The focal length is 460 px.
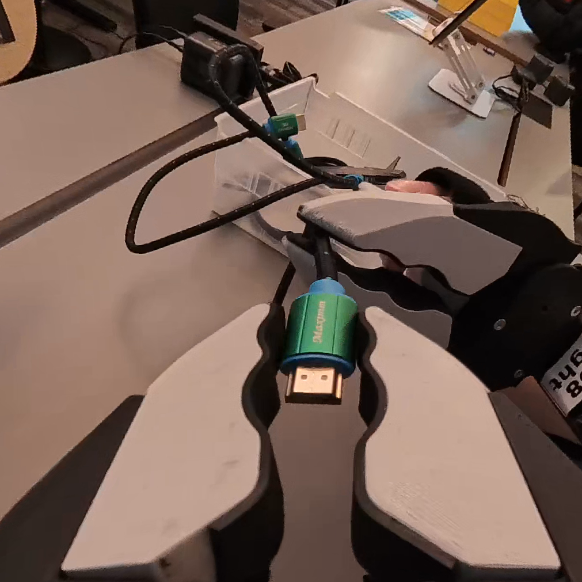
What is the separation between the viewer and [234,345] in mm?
109

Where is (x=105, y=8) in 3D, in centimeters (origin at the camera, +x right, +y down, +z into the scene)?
(-89.7, -136.2, 256.5)

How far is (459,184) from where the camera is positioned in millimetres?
197

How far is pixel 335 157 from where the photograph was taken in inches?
24.89

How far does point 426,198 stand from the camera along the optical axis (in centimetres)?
17.2

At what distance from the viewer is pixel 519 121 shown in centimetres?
125.4

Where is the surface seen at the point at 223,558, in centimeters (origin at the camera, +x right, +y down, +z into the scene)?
(-1.0, 4.0, 6.5)

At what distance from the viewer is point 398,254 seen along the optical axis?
17.2 centimetres

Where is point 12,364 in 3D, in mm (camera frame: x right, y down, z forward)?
(-190, 55, 332)

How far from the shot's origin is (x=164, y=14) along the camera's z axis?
94.8 centimetres

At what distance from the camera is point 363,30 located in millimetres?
1326

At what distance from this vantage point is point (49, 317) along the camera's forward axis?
0.369 m
